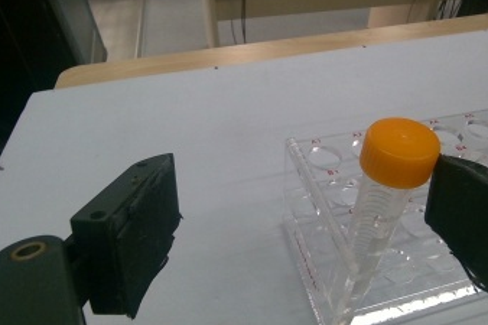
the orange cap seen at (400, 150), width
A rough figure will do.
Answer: 20 mm.
